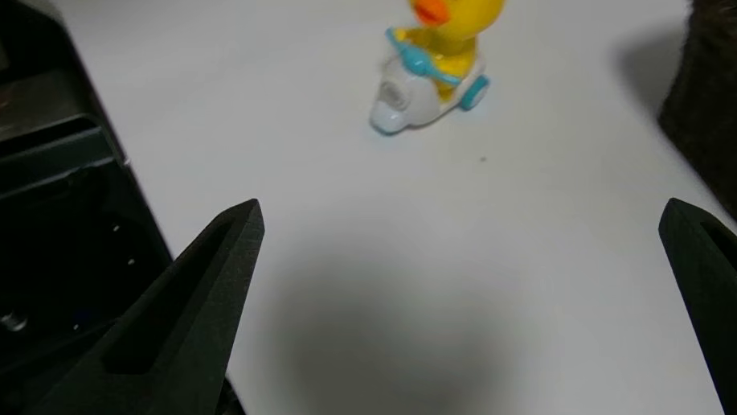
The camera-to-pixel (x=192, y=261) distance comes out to 10.4 centimeters.
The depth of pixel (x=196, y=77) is 34.8 centimeters.
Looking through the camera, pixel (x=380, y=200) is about 32.3 centimeters away.
